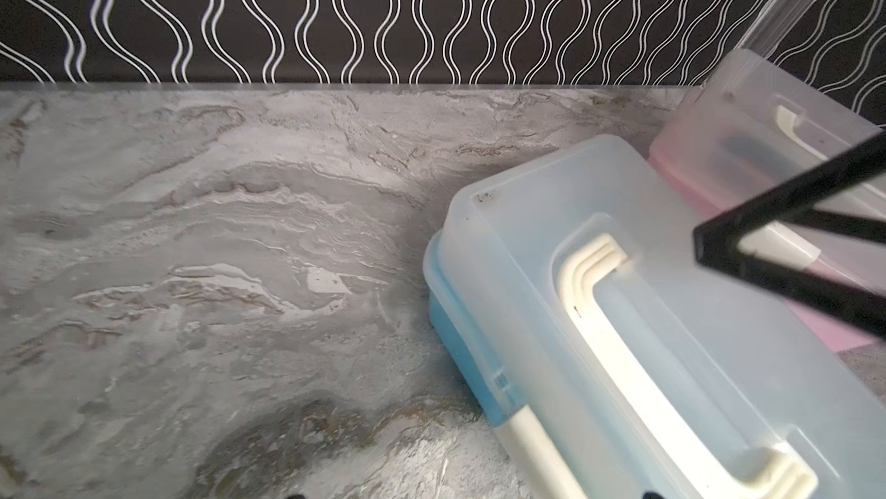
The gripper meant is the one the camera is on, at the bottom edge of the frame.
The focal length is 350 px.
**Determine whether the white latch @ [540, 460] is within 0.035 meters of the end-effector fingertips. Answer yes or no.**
No.

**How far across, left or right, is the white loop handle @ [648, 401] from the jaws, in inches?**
With respect to the gripper tips, the lateral displacement of the white loop handle @ [648, 401] is 3 inches right.

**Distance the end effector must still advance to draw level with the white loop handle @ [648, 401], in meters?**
To be level with the white loop handle @ [648, 401], the gripper must still advance 0.05 meters.

